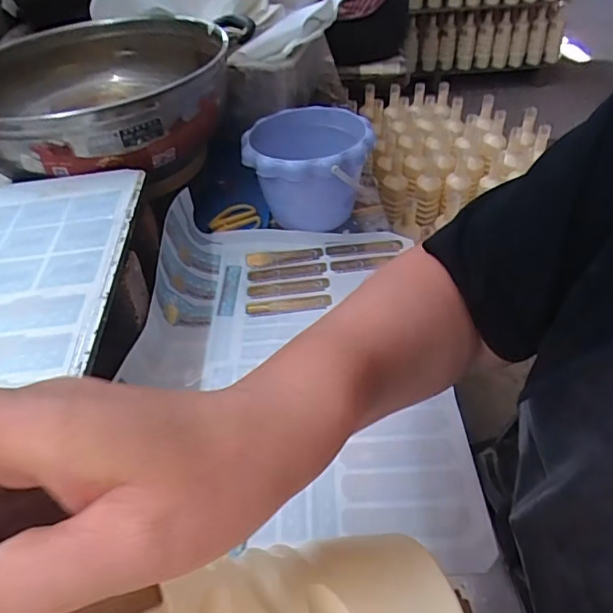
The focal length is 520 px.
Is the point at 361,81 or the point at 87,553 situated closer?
the point at 87,553

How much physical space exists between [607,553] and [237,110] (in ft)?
2.691

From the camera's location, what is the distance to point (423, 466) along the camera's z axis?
42.2cm

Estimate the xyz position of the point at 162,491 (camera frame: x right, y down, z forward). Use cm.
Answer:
(-4.2, 5.3, 14.9)

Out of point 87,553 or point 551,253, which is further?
point 551,253

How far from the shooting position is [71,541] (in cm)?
14.1

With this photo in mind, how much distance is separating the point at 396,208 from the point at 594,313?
4.194ft

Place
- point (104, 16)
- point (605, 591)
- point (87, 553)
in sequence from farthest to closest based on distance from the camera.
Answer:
point (104, 16) → point (605, 591) → point (87, 553)

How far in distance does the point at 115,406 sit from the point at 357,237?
542 millimetres

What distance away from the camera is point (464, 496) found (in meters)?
0.399

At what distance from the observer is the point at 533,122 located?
165.7 cm

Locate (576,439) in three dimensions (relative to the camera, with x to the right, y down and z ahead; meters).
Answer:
(0.134, 0.066, 0.260)

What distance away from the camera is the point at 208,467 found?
0.515 ft

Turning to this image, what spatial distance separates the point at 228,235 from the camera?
668mm

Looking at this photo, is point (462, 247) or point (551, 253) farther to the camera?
point (462, 247)

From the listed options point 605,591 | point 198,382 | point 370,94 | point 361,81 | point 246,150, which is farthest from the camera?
point 361,81

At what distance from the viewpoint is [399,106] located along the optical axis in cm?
189.4

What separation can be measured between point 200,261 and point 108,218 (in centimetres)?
16.3

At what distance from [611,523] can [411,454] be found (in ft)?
0.657

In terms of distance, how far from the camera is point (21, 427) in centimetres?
14.1

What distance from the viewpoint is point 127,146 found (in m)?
0.547

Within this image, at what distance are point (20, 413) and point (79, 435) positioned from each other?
0.017 metres

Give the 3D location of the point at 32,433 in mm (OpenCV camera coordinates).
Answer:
(-75, 35, 141)
